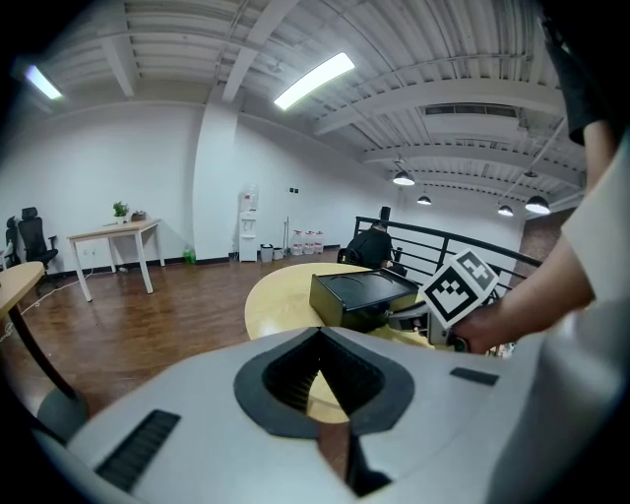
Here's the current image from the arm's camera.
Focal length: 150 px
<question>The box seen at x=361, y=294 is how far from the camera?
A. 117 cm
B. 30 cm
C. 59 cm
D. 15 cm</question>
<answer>B</answer>
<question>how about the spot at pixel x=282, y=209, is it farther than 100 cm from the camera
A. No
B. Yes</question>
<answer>B</answer>
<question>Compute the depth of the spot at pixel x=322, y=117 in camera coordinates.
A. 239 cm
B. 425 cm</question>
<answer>A</answer>
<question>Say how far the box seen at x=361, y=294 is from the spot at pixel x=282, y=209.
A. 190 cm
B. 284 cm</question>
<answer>B</answer>
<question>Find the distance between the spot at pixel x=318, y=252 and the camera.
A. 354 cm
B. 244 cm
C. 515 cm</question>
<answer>A</answer>
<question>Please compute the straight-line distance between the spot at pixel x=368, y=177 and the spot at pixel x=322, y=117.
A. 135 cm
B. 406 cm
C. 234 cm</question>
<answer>C</answer>
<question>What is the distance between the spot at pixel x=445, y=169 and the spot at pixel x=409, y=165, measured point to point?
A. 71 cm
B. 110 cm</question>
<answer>B</answer>
